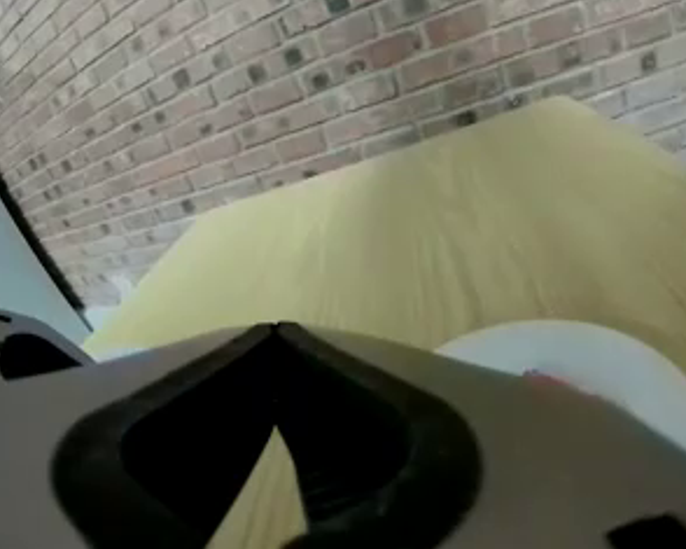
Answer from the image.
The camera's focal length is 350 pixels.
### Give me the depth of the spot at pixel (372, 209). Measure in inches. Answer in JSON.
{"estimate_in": 15.2}

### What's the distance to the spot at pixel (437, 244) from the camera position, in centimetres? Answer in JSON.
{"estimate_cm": 29.8}

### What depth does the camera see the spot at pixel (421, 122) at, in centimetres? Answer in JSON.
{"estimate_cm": 63.7}

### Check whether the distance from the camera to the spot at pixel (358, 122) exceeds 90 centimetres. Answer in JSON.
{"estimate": false}

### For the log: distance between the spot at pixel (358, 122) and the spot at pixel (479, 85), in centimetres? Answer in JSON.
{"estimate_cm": 24.3}

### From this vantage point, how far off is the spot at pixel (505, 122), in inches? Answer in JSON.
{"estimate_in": 16.5}

